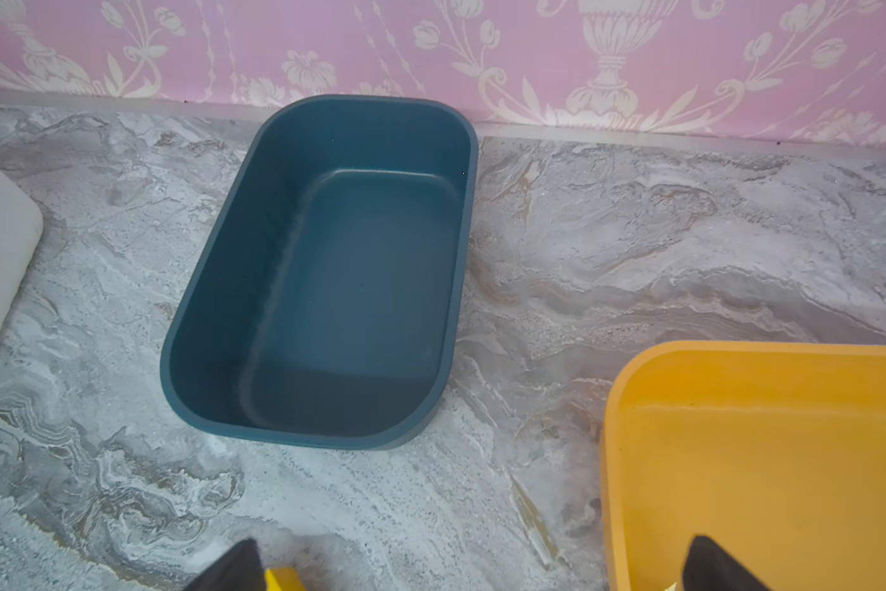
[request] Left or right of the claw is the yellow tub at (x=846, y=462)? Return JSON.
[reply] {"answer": "right"}
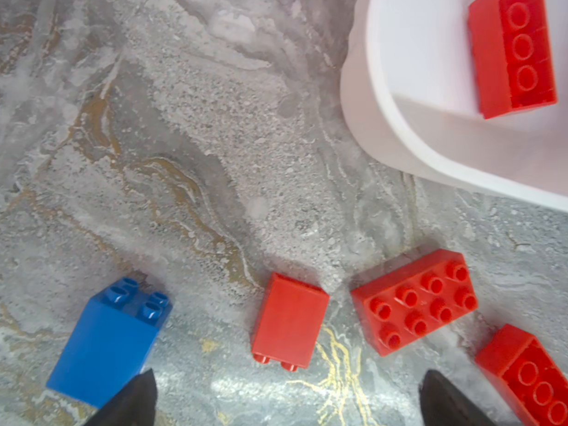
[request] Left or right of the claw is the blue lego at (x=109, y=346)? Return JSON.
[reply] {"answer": "left"}
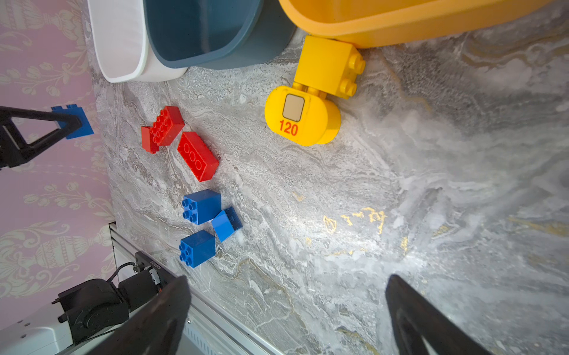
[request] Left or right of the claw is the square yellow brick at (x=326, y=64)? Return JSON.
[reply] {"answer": "right"}
